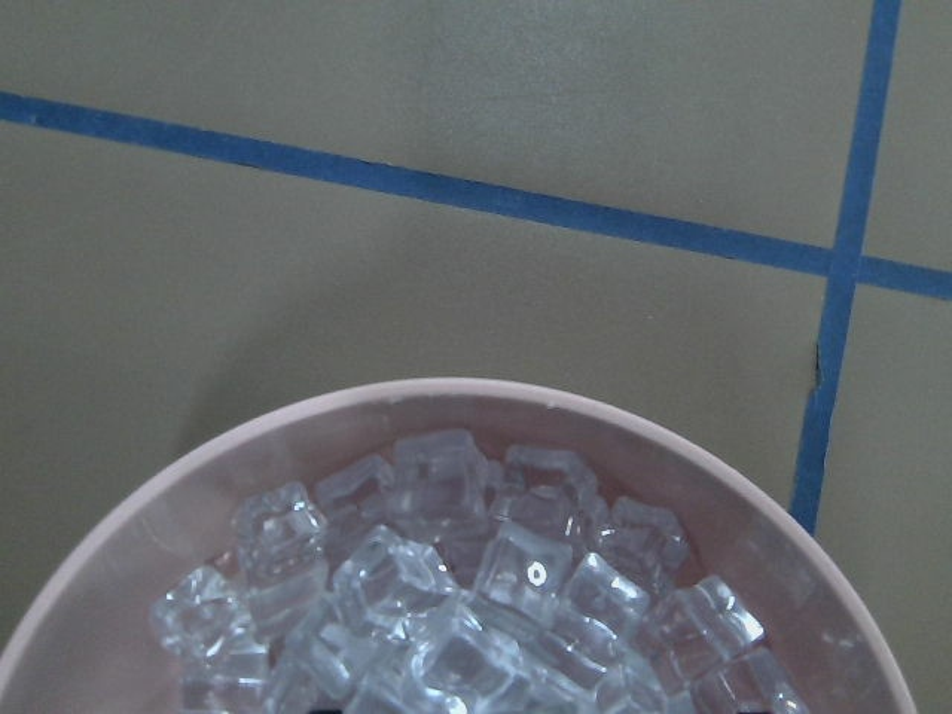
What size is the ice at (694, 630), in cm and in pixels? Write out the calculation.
True span ≈ 2.8 cm
Opposite edges: (651, 658), (739, 602)
Apparent span = √((739 - 651)² + (658 - 602)²) = 104 px
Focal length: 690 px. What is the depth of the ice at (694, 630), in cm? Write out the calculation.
Distance from the camera = focal length × true span / apparent span = 690 × 2.8 / 104 = 18.6 cm
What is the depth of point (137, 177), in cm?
24.0
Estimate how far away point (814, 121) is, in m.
0.244
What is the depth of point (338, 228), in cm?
24.0
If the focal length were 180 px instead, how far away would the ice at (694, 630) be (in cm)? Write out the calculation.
Distance from the camera = focal length × true span / apparent span = 180 × 2.8 / 104 = 4.8 cm
